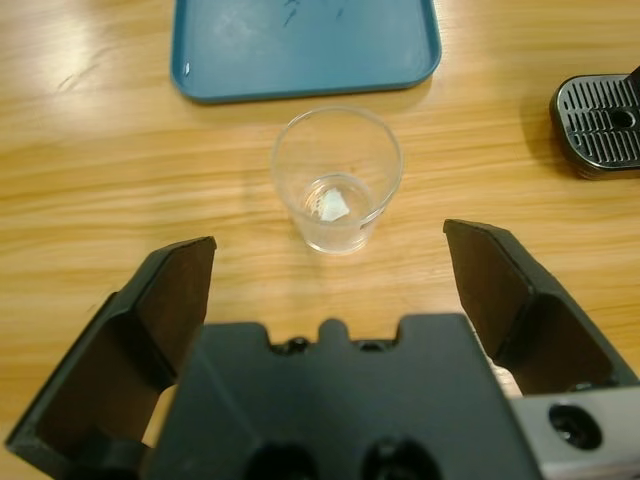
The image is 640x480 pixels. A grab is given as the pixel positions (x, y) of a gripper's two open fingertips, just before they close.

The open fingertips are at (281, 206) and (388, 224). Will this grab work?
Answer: Yes

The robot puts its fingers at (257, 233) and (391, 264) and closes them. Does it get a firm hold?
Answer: No

